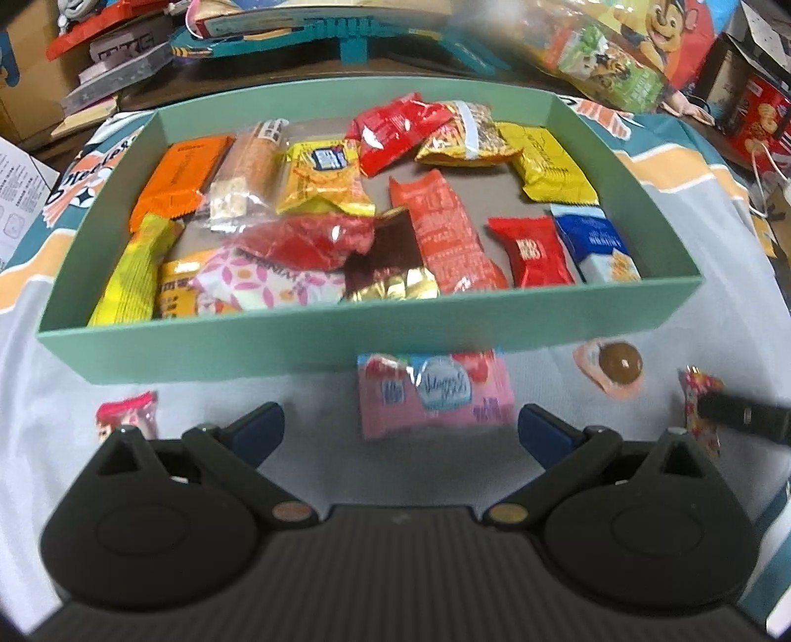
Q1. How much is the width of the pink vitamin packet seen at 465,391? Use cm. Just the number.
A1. 3.5

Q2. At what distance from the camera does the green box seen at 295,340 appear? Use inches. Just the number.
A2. 6.1

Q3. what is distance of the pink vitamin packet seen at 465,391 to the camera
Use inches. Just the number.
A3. 6.9

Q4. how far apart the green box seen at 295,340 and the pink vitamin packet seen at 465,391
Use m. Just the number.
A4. 0.084

